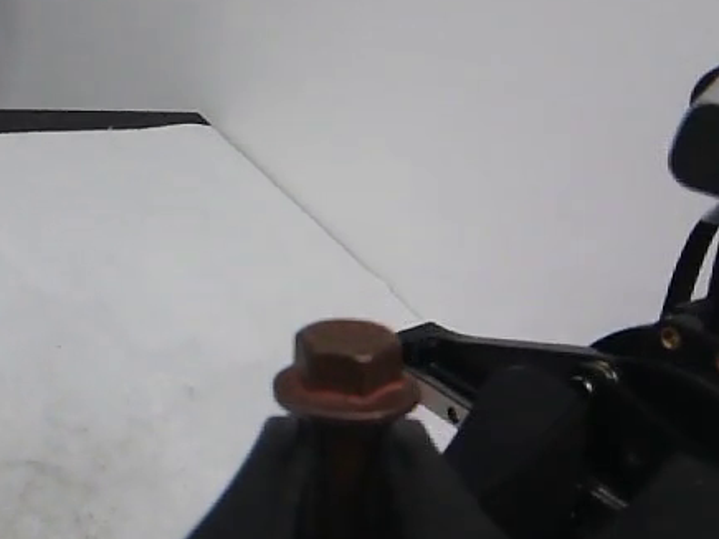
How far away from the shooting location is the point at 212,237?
74.3 centimetres

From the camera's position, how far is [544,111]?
73.6cm

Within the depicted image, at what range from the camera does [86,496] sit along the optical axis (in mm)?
452

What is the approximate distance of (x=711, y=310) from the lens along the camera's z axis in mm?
186

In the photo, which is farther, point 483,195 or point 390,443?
point 483,195

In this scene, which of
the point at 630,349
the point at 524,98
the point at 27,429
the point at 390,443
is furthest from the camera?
the point at 524,98

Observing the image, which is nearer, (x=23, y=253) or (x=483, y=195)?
(x=23, y=253)

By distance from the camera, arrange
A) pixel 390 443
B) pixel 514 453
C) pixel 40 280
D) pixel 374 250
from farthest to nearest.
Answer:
1. pixel 374 250
2. pixel 40 280
3. pixel 514 453
4. pixel 390 443

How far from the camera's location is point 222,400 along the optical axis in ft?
1.897

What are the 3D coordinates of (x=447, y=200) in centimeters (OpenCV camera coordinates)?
(8.6, -6.8, 80.7)

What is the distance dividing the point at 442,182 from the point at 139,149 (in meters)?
0.300

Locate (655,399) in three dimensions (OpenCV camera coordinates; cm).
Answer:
(6.2, 2.7, 17.5)

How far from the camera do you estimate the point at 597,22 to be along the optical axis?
0.694 meters

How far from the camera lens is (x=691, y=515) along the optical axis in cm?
13.9

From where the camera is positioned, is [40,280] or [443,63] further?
[443,63]

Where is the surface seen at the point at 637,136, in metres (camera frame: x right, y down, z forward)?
(0.236, -0.114, 0.705)

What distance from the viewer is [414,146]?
809 mm

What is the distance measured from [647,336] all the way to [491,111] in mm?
607

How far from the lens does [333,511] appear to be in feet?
0.362

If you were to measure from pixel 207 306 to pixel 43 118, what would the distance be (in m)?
0.252

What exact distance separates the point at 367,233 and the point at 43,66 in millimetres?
468

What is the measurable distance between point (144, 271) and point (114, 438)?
7.13 inches

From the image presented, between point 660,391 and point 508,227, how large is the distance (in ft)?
2.028
